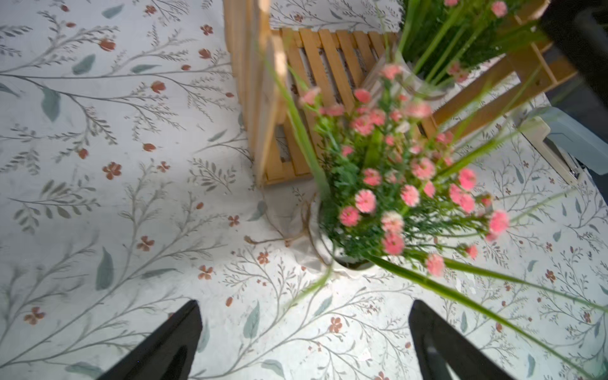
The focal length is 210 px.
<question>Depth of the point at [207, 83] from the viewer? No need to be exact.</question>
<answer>27cm</answer>
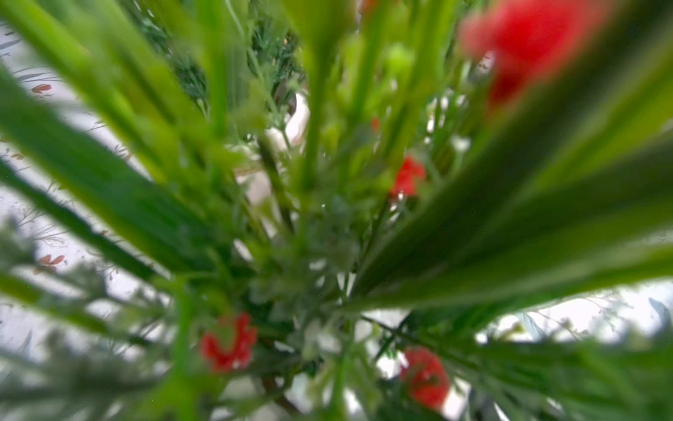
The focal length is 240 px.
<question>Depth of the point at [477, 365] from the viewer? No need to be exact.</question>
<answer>8cm</answer>
